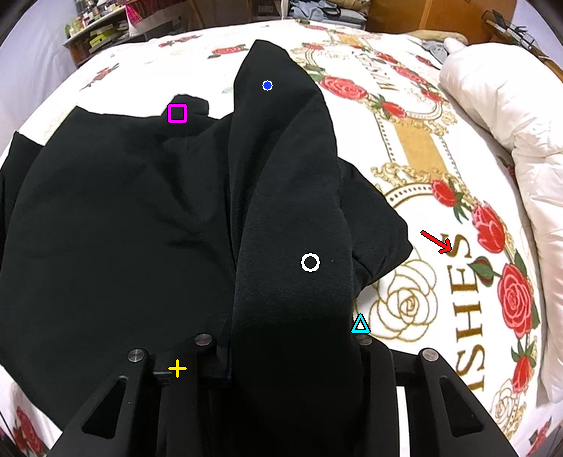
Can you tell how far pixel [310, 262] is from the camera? 89 millimeters
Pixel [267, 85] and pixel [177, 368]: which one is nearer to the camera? Pixel [177, 368]
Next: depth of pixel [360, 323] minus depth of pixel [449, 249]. -38 millimeters
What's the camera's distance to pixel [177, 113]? 199 millimeters
